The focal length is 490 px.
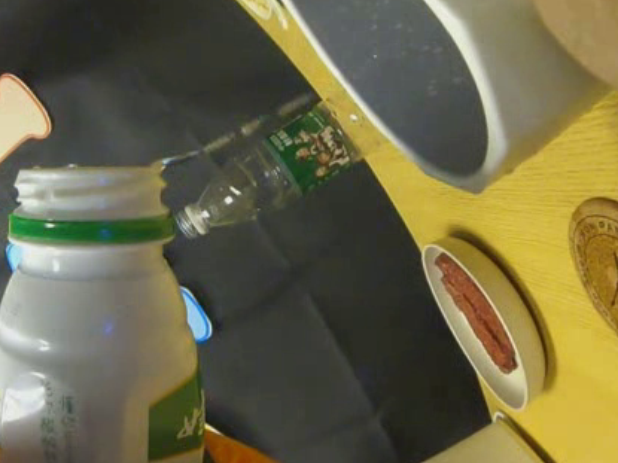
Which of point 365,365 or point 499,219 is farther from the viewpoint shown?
point 365,365

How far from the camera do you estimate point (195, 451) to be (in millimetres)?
102

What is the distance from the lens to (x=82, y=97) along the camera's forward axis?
0.804m

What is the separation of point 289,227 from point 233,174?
15.05 inches

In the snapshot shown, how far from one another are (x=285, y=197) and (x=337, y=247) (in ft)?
1.195

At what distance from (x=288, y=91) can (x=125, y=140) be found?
301 millimetres

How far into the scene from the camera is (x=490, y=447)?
1.541ft

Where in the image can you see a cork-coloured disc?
(609,5)

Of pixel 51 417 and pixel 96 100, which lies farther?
pixel 96 100

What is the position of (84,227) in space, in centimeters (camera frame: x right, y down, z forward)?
(-4.2, -0.1, 8.4)

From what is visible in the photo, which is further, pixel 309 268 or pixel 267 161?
pixel 309 268

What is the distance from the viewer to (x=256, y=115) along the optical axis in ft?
2.562

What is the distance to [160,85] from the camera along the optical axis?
794mm

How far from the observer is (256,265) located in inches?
30.61

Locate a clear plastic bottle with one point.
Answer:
(267, 165)

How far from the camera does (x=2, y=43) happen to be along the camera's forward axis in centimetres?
78.6

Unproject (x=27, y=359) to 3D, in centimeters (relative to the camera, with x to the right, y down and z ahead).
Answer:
(-5.2, 2.9, 8.0)

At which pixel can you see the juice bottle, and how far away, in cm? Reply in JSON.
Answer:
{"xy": [94, 401], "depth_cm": 8.2}

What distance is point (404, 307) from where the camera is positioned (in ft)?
2.460

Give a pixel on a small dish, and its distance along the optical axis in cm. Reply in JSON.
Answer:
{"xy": [486, 323], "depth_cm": 40.6}

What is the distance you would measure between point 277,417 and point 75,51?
84.7cm
